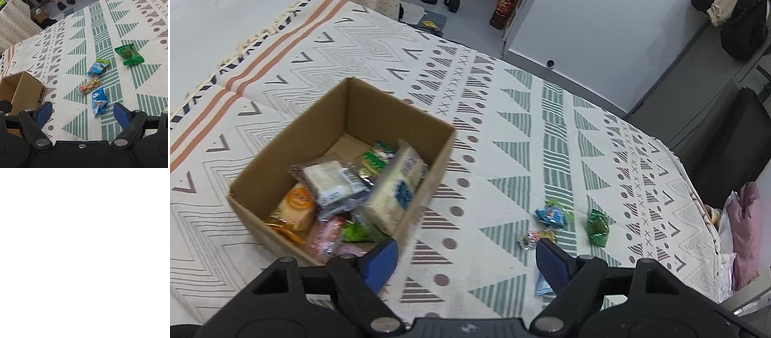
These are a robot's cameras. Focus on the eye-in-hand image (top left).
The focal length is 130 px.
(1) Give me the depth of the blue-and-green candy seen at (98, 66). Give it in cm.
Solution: That's 32.6 centimeters.
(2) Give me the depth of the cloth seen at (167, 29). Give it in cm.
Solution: That's 29.0 centimeters.
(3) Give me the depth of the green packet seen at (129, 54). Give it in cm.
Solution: That's 28.6 centimeters.
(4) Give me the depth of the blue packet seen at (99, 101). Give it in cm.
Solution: That's 26.3 centimeters.
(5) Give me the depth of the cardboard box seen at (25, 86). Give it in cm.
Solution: That's 34.2 centimeters.
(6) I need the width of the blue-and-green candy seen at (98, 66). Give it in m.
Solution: Close to 0.033 meters.
